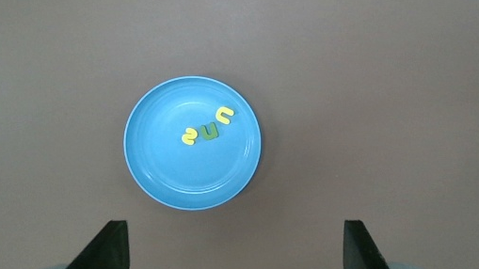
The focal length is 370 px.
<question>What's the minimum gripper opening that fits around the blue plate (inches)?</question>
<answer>7.8</answer>
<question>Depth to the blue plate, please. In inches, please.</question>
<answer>21.6</answer>
